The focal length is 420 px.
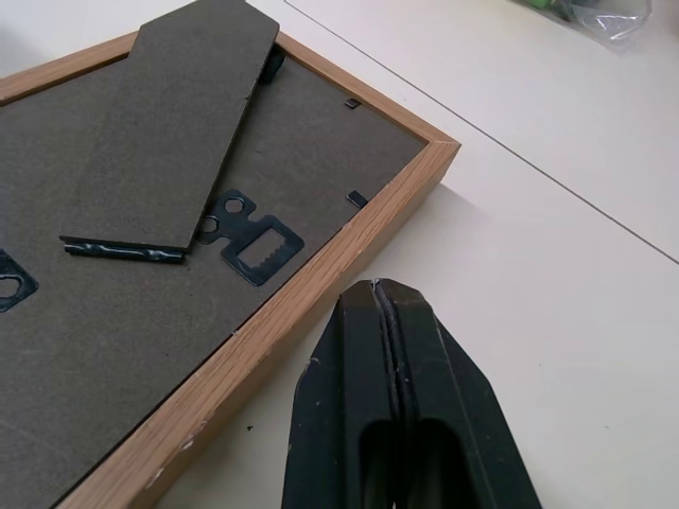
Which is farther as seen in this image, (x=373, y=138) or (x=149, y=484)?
(x=373, y=138)

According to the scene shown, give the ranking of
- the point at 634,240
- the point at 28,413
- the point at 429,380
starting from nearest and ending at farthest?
1. the point at 429,380
2. the point at 28,413
3. the point at 634,240

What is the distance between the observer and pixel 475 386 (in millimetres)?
64

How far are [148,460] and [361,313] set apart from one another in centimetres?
5.4

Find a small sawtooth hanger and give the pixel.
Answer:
[249, 245]

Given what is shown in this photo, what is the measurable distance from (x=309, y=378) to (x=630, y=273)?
0.576ft

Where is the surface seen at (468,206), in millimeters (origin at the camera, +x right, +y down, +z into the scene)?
(59, -21, 184)

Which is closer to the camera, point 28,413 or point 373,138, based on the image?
point 28,413

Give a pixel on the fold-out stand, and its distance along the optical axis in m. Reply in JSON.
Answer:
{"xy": [169, 132], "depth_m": 0.133}

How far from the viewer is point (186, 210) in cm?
12.0

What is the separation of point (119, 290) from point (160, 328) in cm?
1.6

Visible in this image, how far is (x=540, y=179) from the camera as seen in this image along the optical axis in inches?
7.99

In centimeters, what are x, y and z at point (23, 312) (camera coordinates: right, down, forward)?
(-7.4, 1.4, 9.9)

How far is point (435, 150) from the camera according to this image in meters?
0.161

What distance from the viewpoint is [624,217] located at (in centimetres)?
20.0

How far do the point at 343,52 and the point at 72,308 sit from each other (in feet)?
0.645

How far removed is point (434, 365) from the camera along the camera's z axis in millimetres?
65

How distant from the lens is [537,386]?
14.0 cm

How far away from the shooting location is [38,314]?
0.099 m
